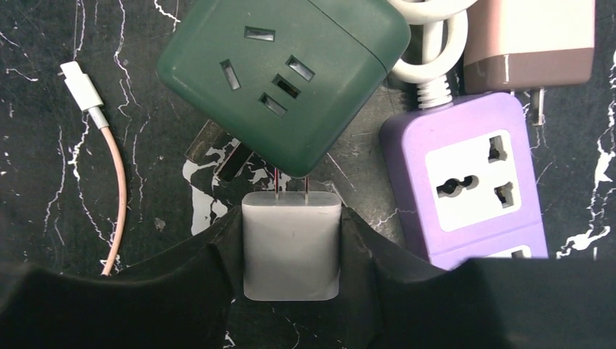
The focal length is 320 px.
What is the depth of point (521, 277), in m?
0.033
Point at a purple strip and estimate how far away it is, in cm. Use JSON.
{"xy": [465, 182], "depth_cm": 12.6}
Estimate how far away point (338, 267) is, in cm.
13.1
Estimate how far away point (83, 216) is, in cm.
15.0
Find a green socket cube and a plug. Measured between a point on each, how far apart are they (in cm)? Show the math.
Green socket cube: pixel (283, 73), depth ≈ 8.7 cm
Plug: pixel (290, 251), depth ≈ 12.5 cm
Difference in the image plane ≈ 5.8 cm
Depth difference = 12.5 - 8.7 = 3.8 cm
Distance = sqrt(difference in the image plane^2 + depth difference^2) = sqrt(5.8^2 + 3.8^2) = 6.9 cm
